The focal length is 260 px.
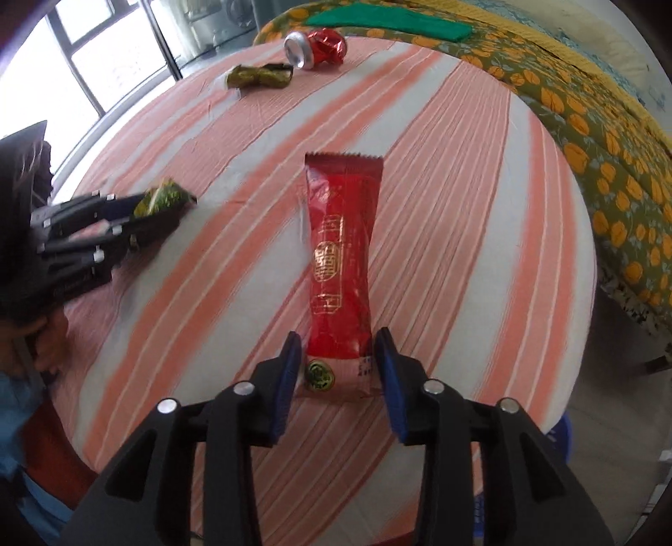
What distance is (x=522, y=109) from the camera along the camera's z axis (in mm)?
202

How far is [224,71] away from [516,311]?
47.8 cm

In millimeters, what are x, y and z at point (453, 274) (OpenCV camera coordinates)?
(65, -2, 133)

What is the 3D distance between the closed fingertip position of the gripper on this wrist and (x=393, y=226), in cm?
7.7

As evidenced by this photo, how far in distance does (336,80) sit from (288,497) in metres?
0.361

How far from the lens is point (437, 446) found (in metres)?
0.052

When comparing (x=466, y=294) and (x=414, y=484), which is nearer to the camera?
(x=414, y=484)

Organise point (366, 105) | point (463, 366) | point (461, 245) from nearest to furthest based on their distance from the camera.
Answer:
1. point (463, 366)
2. point (461, 245)
3. point (366, 105)

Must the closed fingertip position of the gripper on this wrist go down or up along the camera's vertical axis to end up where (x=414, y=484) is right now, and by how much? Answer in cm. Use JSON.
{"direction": "down", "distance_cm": 6.5}

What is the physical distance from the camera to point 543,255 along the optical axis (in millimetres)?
131

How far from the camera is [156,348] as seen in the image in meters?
0.128

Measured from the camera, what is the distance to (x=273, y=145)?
18.6cm

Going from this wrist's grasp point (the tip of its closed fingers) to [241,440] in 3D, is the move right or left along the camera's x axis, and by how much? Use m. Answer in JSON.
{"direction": "left", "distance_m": 0.026}

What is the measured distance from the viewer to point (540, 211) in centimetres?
14.4

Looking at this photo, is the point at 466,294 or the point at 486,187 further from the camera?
the point at 486,187

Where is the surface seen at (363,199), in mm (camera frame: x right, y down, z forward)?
(14, -38, 122)

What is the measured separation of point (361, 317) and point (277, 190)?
10.8cm

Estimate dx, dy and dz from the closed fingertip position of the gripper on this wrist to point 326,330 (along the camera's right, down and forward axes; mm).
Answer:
(-5, -15, -24)

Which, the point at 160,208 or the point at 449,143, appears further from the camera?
the point at 449,143

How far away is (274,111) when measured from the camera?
0.688 ft

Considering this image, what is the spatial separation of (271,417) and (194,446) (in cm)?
3.1

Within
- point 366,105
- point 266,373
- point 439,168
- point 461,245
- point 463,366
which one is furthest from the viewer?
point 366,105

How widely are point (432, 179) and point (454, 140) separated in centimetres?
5.7

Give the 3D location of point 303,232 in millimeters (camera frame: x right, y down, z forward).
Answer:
(-19, -27, 151)

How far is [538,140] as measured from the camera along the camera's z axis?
0.178 m

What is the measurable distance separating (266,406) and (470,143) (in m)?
0.227

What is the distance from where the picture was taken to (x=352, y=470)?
0.324 ft
